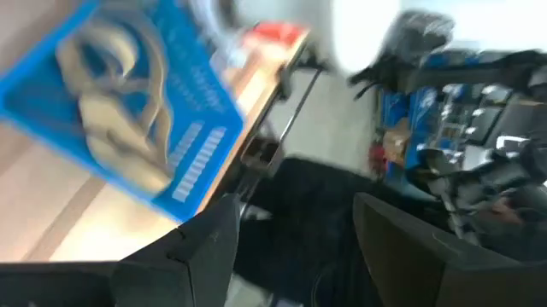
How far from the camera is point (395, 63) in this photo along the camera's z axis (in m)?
0.684

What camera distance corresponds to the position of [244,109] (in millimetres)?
368

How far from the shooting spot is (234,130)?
0.267m

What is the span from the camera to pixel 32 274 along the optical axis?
35 mm

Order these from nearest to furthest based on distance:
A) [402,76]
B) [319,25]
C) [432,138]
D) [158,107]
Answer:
[319,25] → [158,107] → [402,76] → [432,138]

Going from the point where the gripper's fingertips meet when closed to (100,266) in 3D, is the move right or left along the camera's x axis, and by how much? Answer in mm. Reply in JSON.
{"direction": "left", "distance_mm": 32}

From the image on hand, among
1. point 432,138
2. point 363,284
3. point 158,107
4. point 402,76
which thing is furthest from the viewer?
point 432,138

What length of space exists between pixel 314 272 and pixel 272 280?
0.391 feet

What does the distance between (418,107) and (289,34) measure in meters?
5.104

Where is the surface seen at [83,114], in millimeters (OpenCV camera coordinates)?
(-136, -30, 194)

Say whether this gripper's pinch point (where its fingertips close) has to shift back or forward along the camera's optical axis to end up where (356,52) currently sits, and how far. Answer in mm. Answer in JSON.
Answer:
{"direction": "forward", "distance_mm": 57}

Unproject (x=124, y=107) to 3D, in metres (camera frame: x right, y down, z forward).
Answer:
(-0.121, -0.039, 0.220)

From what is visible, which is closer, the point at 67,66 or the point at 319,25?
the point at 319,25

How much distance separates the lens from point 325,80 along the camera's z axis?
2.854 metres

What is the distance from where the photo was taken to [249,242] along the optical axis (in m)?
0.727

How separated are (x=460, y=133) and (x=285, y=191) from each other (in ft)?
16.380

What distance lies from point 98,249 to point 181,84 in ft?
0.511

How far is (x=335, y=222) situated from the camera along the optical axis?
650mm

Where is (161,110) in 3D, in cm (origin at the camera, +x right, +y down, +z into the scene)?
(-9.7, -3.9, 23.5)

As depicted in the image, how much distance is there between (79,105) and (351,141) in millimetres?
4332

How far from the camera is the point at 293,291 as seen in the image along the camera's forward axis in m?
0.640

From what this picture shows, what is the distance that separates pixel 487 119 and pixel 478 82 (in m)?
5.069

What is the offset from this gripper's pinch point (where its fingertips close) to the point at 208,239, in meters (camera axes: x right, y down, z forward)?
(-0.027, 0.002, -0.040)

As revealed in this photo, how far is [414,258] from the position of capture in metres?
0.068

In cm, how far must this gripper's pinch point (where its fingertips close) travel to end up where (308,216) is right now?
59.0

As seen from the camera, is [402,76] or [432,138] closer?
[402,76]

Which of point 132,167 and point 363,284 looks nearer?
point 132,167
